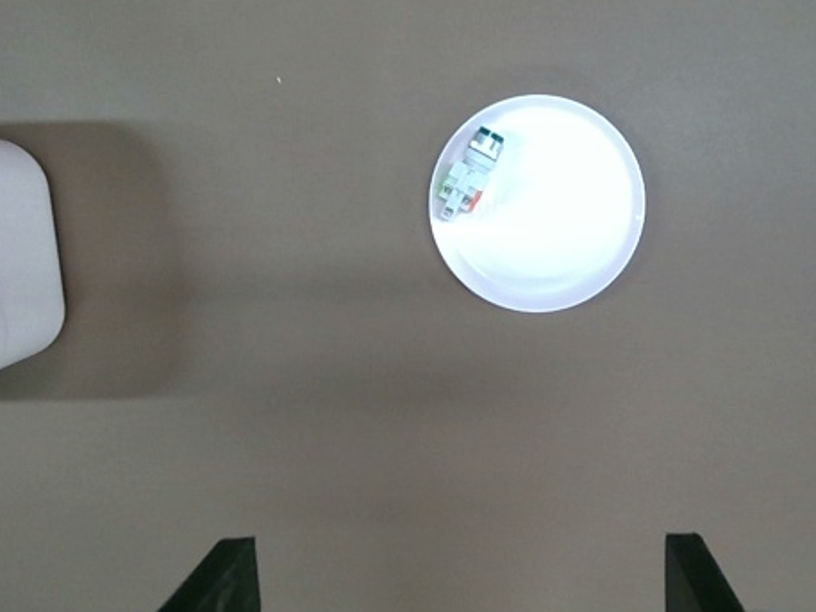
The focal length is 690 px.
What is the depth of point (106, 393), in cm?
65.9
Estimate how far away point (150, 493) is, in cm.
67.2
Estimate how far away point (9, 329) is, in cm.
55.5
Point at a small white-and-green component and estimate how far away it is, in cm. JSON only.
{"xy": [468, 175], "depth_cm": 57.8}
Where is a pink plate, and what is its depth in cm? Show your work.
Location: (556, 241)
Opposite edges: (459, 281), (613, 127)
Size in pixels = √((613 - 459)² + (281 - 127)²) = 218 px
True size ≈ 18.8 cm
Depth = focal length · true size / size in pixels = 690 · 18.8 / 218 = 59.5 cm
